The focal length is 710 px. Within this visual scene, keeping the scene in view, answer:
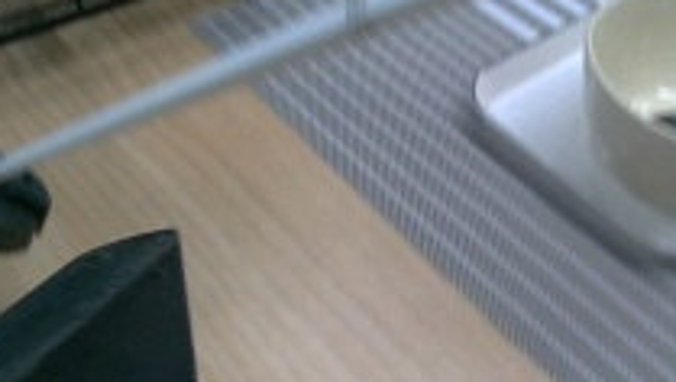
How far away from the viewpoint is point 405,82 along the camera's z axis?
38.9cm

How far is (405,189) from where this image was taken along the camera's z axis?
0.337 metres

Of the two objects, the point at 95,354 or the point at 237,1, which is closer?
the point at 95,354

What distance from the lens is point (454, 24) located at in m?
0.423

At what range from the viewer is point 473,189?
334 mm

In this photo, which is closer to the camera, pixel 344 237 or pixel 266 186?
pixel 344 237

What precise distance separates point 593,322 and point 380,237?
0.331 ft

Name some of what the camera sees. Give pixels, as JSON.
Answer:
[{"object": "chopstick", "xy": [244, 63]}]

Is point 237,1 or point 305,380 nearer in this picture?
point 305,380

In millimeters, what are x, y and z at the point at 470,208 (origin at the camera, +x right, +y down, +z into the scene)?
(63, 8, 326)

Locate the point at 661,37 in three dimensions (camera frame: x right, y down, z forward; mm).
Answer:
(162, -78, 334)

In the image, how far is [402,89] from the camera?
1.267 feet

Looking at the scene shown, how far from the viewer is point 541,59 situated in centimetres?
38.3

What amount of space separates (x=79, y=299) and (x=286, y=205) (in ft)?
0.865

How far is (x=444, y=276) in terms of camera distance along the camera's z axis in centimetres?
30.2

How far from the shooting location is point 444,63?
0.399m

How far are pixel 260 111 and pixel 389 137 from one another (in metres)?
0.070

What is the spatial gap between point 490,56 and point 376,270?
0.163 metres
